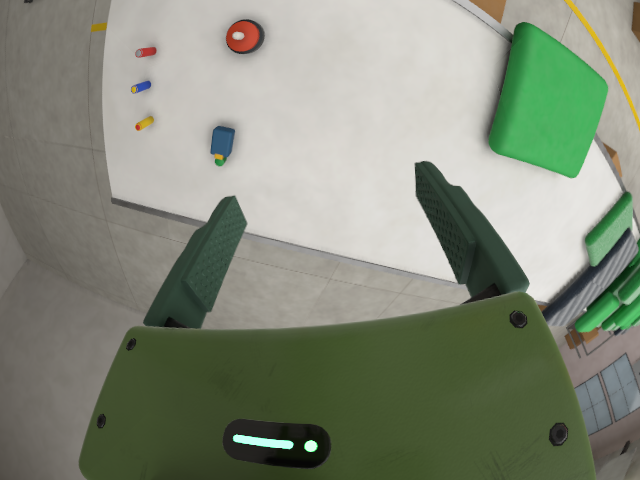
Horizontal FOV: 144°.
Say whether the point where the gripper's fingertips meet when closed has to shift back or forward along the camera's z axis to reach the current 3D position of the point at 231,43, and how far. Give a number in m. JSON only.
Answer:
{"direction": "forward", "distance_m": 0.337}

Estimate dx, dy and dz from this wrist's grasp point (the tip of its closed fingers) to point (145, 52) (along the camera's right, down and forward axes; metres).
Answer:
(-0.486, -0.492, 0.306)

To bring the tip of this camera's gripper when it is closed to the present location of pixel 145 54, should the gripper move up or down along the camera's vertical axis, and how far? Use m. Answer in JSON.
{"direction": "up", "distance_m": 0.490}

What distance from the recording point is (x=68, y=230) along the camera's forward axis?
2049 mm

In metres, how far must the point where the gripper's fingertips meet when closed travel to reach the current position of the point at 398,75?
0.645

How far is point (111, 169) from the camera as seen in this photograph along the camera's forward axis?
2.450 ft

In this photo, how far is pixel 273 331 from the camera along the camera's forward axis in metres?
0.051

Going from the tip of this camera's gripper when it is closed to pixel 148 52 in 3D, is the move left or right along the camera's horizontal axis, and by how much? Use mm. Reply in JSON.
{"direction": "left", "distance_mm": 486}

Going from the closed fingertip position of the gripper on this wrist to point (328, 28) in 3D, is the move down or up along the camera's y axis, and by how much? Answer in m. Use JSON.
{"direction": "up", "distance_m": 0.519}

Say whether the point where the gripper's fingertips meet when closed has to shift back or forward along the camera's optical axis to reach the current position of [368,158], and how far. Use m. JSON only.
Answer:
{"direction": "forward", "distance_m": 0.612}

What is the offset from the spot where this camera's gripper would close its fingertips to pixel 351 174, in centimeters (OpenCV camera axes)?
(9.8, -18.4, 65.1)

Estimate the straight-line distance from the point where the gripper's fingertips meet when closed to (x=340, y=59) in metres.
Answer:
0.615

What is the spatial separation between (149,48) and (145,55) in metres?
0.028

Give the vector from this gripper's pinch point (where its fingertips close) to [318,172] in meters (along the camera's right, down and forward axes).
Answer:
(-0.007, -0.188, 0.648)

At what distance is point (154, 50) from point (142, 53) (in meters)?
0.061

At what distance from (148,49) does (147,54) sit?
16mm

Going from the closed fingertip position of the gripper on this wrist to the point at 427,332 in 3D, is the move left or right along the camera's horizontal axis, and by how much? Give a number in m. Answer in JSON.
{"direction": "right", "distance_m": 0.017}

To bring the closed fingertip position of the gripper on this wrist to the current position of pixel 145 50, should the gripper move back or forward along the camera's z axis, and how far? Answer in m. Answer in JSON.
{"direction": "forward", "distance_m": 0.303}

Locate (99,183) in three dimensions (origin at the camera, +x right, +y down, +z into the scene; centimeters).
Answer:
(-201.9, -51.7, 167.7)

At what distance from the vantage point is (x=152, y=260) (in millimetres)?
2329
